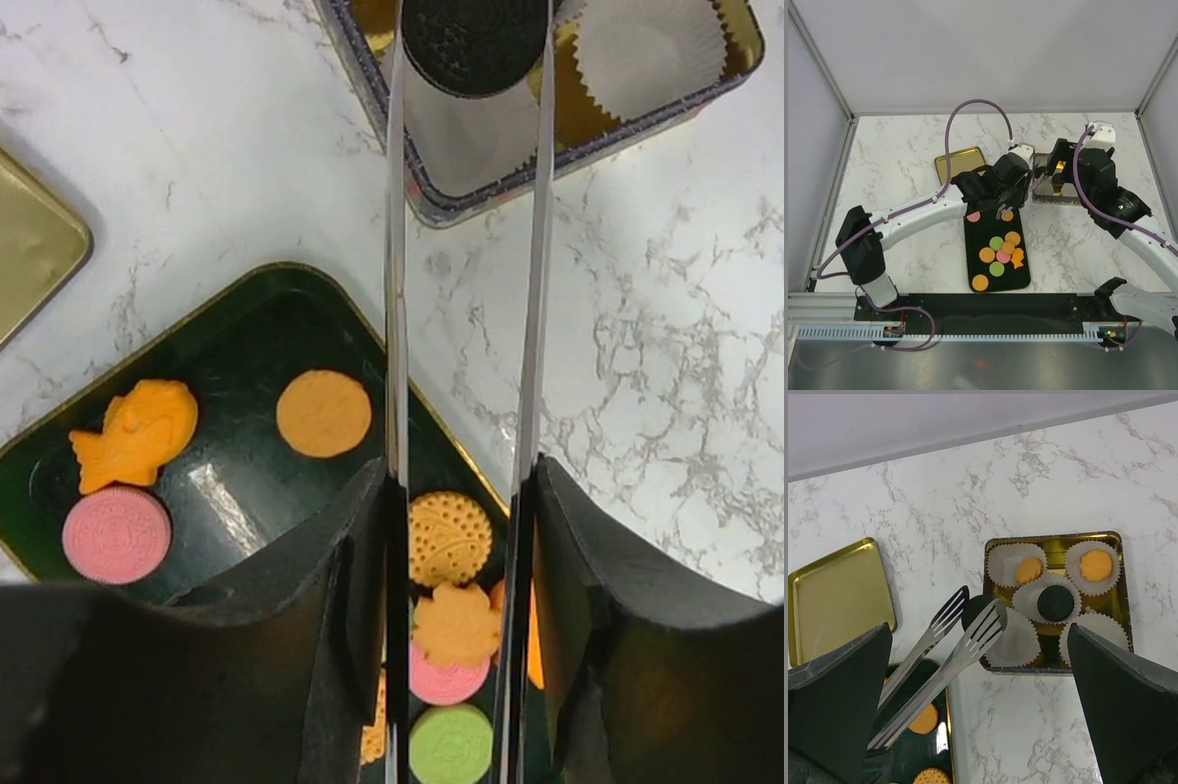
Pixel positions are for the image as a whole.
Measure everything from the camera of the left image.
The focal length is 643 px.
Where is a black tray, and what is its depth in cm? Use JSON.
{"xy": [249, 473], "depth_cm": 30.3}
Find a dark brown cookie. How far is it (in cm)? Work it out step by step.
Location: (473, 40)
Edge pixels: (406, 49), (542, 49)
Size in the image = 542 - 406 = 136 px
Real size: about 4.0 cm
Distance = focal length * real size / size in the image = 643 * 4.0 / 136 = 18.9 cm
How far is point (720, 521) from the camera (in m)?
0.353
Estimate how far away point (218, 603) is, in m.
0.070
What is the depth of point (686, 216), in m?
0.340
